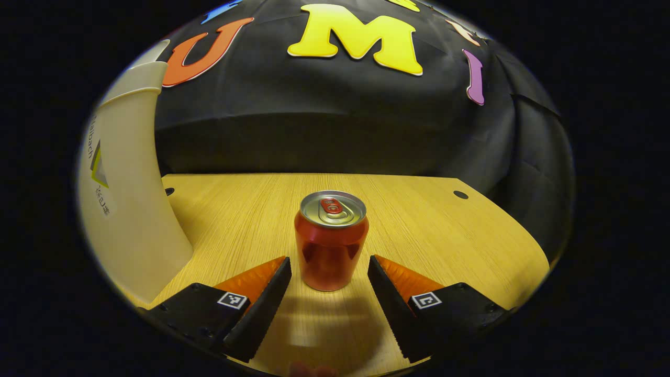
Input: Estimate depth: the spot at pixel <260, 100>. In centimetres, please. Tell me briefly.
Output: The spot at pixel <260, 100> is at a depth of 29.3 centimetres.
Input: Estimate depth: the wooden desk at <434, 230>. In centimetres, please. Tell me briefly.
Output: The wooden desk at <434, 230> is at a depth of 25.9 centimetres.
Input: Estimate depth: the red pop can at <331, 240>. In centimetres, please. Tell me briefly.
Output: The red pop can at <331, 240> is at a depth of 11.4 centimetres.
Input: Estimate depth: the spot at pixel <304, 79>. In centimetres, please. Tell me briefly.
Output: The spot at pixel <304, 79> is at a depth of 28.0 centimetres.
